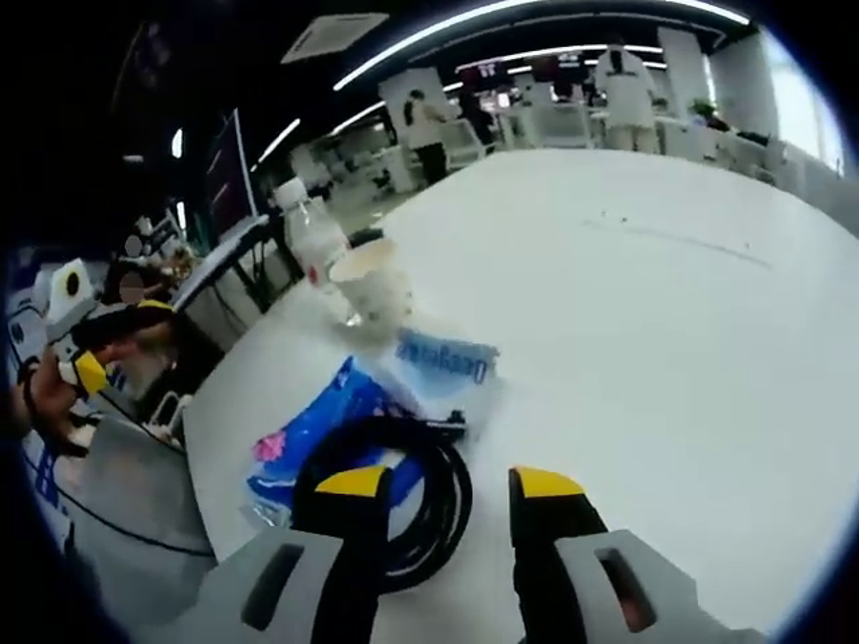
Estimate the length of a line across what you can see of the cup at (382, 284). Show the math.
Physical span ≈ 5.3 cm
Endpoints: (352, 305), (402, 271)
Span in pixels = √((402 - 352)² + (305 - 271)²) = 60 px
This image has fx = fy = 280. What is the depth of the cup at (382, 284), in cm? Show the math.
Distance from the camera = focal length · physical span / span in pixels = 280 · 5.3 / 60 = 24.7 cm
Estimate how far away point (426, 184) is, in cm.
347.0
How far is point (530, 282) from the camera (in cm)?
27.7
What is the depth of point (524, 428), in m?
0.172
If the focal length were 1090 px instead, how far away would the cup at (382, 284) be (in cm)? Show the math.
Distance from the camera = focal length · physical span / span in pixels = 1090 · 5.3 / 60 = 96.3 cm
